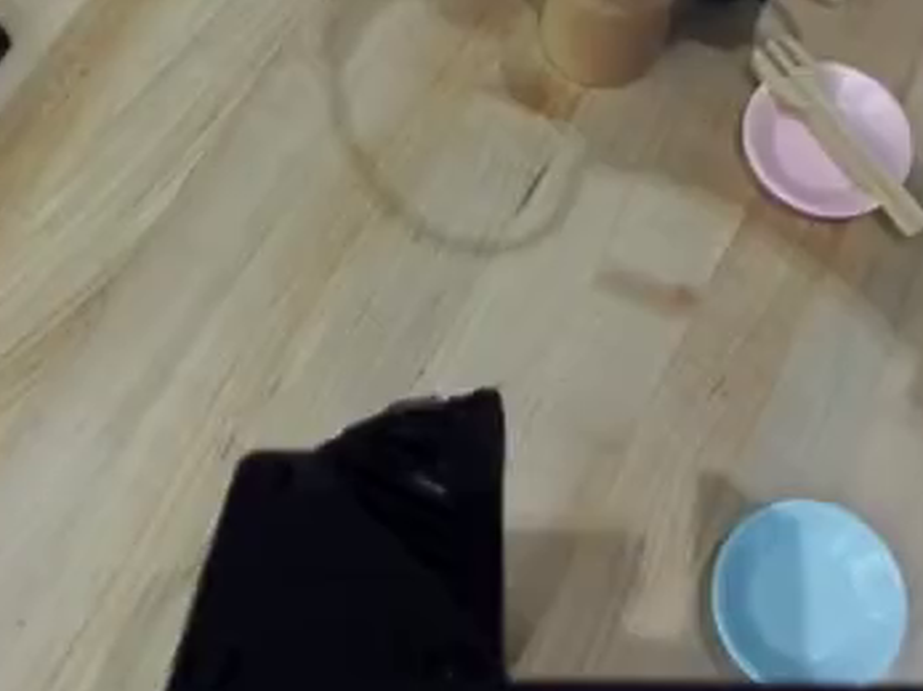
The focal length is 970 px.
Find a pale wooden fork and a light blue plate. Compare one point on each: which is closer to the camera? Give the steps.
Pale wooden fork: pixel (786, 65), depth: about 45.1 cm
Light blue plate: pixel (809, 586), depth: about 39.6 cm
Comparison: 39.6 < 45.1
Closer: light blue plate
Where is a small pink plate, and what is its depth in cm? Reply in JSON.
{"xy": [796, 171], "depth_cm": 44.9}
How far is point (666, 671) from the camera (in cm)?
38.7
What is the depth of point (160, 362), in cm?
41.0
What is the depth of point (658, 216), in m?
0.44
